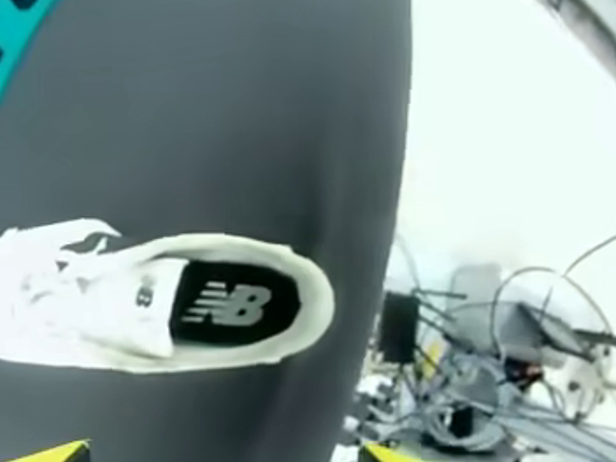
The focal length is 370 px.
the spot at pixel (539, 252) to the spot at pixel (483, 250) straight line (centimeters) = 39
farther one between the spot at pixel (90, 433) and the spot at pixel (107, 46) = spot at pixel (107, 46)
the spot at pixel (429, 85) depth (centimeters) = 133
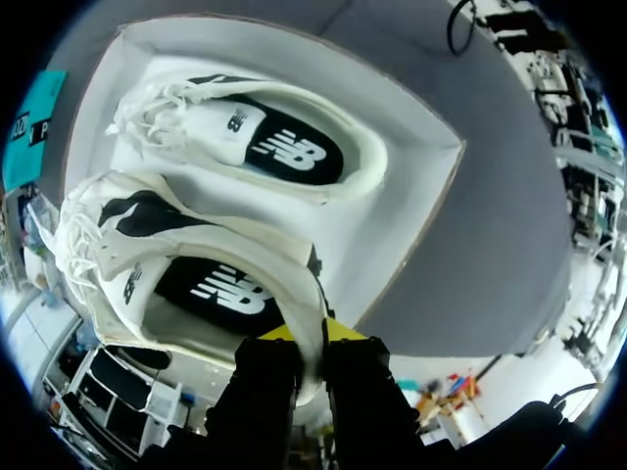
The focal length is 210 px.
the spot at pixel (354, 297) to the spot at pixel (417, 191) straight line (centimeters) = 12
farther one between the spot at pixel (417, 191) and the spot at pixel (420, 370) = spot at pixel (420, 370)
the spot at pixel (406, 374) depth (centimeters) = 172
